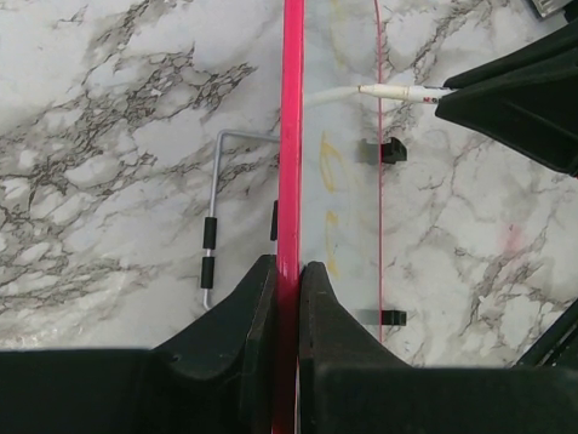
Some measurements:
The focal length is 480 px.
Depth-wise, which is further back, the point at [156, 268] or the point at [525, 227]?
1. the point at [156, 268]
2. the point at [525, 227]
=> 2
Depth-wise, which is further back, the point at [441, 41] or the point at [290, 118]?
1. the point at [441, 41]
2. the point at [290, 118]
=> 1
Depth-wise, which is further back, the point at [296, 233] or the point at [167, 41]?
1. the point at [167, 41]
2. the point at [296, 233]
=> 1
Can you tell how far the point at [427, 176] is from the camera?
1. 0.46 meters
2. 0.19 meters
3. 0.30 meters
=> 1
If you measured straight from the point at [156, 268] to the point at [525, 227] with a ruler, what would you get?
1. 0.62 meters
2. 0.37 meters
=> 2
